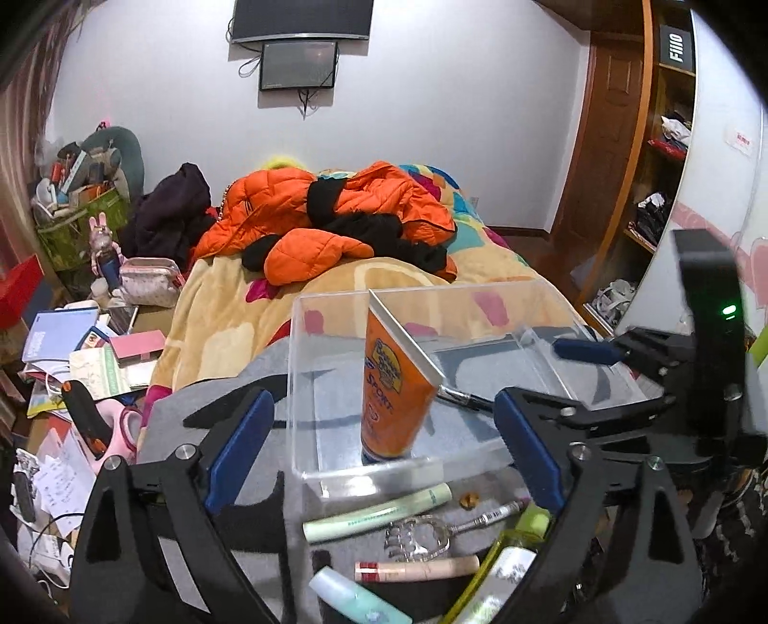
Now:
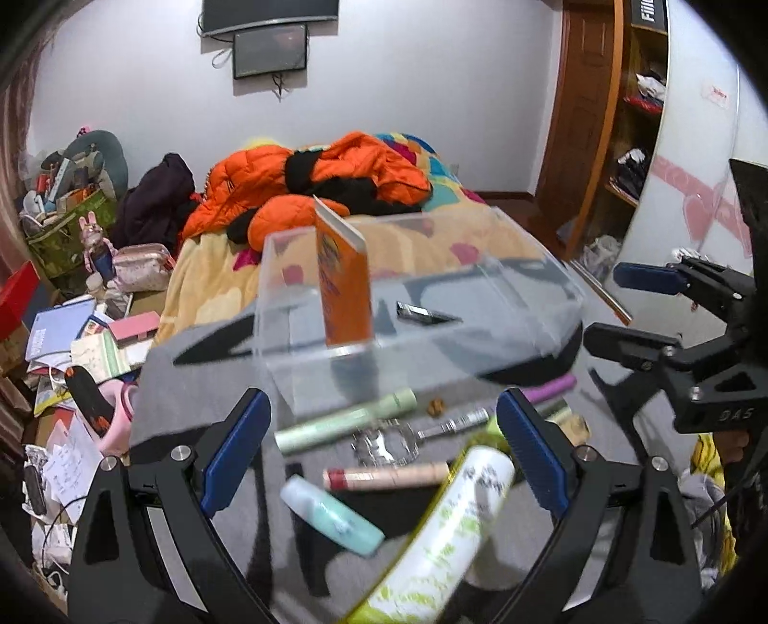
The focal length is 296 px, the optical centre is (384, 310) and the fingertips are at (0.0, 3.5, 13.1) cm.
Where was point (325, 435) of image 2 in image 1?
[355, 528]
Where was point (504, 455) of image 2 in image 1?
[532, 551]
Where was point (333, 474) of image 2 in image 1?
[365, 568]
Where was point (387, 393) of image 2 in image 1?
[422, 488]
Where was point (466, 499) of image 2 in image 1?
[495, 596]
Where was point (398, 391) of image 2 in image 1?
[434, 487]
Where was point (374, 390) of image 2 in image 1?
[408, 484]
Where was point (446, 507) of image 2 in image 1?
[477, 603]
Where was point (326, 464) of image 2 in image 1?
[356, 554]
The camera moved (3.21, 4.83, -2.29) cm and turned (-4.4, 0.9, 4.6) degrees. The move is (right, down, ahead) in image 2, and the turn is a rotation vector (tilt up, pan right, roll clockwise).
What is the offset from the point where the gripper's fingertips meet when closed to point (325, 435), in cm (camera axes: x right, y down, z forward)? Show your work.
Same point in image 1: (355, 528)
Lens distortion: too large to triangulate
Depth by eye ~ 19.1 cm
Right of the camera ~ -4.1 cm
Down from the camera ~ 8.8 cm
Offset = (right, down, depth) - fingertips = (-4.1, 8.8, 19.1) - (0.0, 3.5, 13.1) = (-4.1, 5.3, 6.0) cm
Is that point where the fingertips would close? no
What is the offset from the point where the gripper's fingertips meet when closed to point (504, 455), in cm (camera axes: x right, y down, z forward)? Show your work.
Same point in image 1: (532, 551)
Lens distortion: too large to triangulate
Depth by eye ~ 15.9 cm
Right of the camera ~ 7.6 cm
Down from the camera ~ 9.2 cm
Offset = (right, down, depth) - fingertips = (7.6, 9.2, 15.9) - (0.0, 3.5, 13.1) = (7.6, 5.7, 2.8) cm
Is that point where the fingertips would close? no
